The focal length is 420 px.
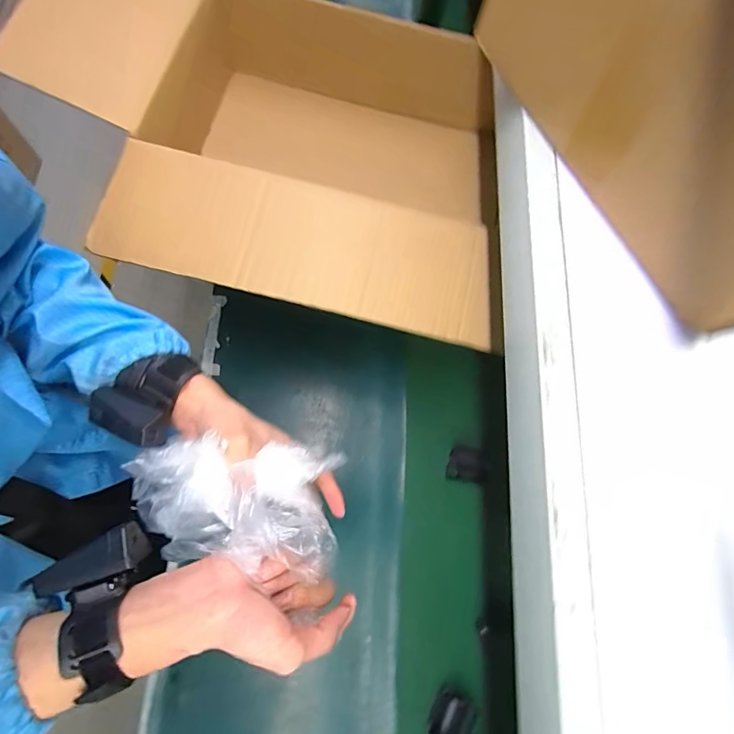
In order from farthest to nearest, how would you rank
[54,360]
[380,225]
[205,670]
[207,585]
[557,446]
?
1. [205,670]
2. [380,225]
3. [54,360]
4. [207,585]
5. [557,446]

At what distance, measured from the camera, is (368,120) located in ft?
2.658

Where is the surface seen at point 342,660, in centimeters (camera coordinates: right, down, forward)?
(-3.6, 43.2, 62.2)

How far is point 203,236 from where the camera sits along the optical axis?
583 mm

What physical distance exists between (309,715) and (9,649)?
0.488 m

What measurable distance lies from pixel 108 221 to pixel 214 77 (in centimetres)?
38.8

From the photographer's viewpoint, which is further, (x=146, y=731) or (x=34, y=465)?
(x=146, y=731)

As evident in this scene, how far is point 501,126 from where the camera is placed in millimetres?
357

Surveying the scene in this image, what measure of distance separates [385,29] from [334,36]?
0.084 metres

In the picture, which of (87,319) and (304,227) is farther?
(304,227)

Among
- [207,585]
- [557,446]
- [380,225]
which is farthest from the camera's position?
[380,225]

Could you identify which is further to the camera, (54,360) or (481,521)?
(481,521)

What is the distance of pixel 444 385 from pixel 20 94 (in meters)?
0.682

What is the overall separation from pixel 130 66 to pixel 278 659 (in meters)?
0.957

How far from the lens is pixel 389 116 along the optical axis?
0.786 metres

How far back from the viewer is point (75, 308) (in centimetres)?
36.9

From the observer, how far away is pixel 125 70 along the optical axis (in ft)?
2.528

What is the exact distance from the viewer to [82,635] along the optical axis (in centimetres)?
27.5

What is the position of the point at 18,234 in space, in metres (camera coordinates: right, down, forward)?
(-0.281, -0.107, 0.341)

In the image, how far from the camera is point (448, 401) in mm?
727

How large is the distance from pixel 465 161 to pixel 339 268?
0.405 metres

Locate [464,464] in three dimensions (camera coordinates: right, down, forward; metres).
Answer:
(0.164, 0.164, 0.715)

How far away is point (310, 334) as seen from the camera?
0.758 meters
